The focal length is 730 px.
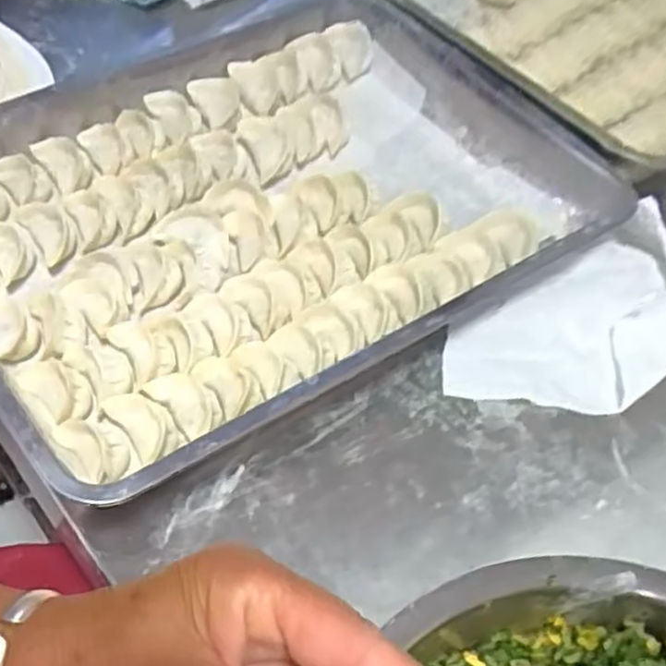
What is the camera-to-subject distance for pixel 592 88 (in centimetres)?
79.3

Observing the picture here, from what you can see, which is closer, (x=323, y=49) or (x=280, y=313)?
(x=280, y=313)

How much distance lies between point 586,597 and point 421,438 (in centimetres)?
16.8

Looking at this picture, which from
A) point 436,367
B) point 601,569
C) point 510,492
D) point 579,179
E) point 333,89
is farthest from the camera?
point 333,89

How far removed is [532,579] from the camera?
370 millimetres

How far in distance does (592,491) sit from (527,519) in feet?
0.162

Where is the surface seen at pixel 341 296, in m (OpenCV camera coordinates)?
(0.002, -0.021, 0.561)

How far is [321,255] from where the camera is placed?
1.948 ft

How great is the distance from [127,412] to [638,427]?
0.352 metres

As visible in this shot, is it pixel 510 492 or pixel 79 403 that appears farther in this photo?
pixel 510 492

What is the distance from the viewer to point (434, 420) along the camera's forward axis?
20.96 inches

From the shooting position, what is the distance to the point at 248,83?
723 mm

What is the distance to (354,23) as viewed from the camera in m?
0.777

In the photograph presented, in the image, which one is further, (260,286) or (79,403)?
(260,286)

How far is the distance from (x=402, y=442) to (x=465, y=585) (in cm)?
16.4

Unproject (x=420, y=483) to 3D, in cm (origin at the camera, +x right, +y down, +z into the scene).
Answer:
(5.6, 10.2, 49.4)

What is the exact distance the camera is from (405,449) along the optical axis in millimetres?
511

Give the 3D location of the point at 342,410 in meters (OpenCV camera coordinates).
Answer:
(0.005, 0.057, 0.519)

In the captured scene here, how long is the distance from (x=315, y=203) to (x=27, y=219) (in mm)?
228

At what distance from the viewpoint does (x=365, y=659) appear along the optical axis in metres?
0.189

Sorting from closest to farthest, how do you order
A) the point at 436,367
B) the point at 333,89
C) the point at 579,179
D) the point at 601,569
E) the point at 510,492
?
the point at 601,569 → the point at 510,492 → the point at 436,367 → the point at 579,179 → the point at 333,89

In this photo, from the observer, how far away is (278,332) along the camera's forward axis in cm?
52.7

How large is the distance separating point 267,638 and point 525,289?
45.5 centimetres
